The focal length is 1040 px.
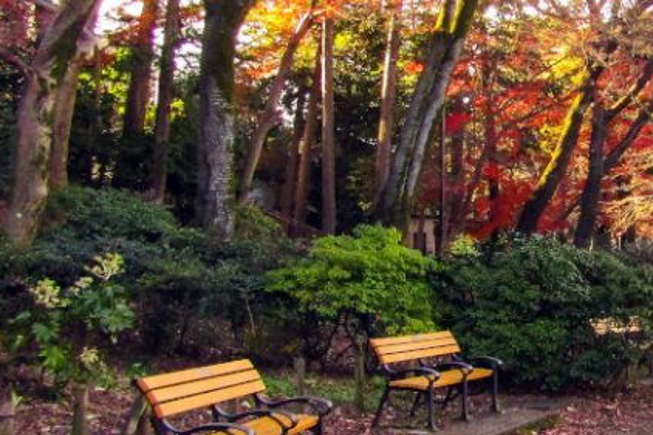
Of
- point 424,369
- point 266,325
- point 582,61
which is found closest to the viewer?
point 424,369

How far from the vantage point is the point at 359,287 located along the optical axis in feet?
39.7

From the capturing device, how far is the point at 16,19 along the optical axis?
18.5 m

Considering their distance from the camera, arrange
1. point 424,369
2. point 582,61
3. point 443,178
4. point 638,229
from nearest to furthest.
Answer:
point 424,369 → point 582,61 → point 443,178 → point 638,229

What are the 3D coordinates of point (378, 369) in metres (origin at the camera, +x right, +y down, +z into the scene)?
(0.64, 1.79, 12.56)

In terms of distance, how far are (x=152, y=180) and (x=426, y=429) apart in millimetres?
18487

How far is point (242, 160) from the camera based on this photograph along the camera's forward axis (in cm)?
3223

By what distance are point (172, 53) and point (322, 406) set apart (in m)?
21.4

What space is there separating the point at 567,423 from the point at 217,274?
4.14m

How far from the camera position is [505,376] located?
12.7 metres

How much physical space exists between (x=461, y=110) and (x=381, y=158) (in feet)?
16.9

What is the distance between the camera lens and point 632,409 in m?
12.0

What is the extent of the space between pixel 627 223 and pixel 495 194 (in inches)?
189

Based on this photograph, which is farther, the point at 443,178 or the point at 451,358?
the point at 443,178

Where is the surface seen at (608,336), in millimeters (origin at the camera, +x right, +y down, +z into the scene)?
(3364, 1434, 12194)

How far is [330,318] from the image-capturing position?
12068 mm

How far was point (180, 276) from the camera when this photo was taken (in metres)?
11.4

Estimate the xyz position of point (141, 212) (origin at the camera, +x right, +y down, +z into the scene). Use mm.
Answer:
(-2563, -85, 15379)

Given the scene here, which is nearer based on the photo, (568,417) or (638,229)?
(568,417)

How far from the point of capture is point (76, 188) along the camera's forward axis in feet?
67.8

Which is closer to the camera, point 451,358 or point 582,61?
point 451,358

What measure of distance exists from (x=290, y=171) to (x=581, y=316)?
61.2 ft

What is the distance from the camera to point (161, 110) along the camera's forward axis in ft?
88.9
